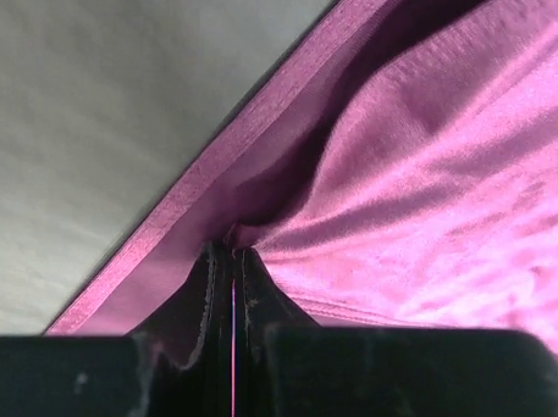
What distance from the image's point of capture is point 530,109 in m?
0.147

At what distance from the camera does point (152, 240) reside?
14.1 cm

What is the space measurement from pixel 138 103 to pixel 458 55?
0.079m

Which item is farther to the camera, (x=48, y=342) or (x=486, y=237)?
(x=486, y=237)

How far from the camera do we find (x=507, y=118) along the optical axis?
148 mm

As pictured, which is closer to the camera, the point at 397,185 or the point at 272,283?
the point at 272,283

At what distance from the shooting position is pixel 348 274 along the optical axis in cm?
18.6

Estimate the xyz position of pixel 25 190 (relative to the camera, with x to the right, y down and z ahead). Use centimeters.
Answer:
(-6.3, -0.4, 11.3)

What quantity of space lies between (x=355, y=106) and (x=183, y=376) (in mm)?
97

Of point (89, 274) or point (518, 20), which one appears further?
point (89, 274)

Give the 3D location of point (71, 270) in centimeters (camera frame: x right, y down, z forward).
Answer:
(-6.2, 1.9, 14.0)

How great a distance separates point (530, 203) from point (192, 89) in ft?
0.458

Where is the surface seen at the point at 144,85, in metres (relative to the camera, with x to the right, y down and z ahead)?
(-0.030, -0.027, 0.103)

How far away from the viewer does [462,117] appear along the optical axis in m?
0.135

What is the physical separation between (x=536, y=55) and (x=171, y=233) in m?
0.111

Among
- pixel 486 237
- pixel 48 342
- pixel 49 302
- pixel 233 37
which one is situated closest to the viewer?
pixel 48 342

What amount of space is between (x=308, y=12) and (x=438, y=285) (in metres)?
0.150

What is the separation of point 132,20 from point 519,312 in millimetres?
256

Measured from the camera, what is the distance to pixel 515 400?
3.2 cm

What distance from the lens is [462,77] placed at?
0.126 meters

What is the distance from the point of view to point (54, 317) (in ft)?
0.507

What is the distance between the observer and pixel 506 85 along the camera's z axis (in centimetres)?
13.4

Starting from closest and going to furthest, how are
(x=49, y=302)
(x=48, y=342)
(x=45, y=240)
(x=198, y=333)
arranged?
(x=48, y=342) → (x=198, y=333) → (x=45, y=240) → (x=49, y=302)
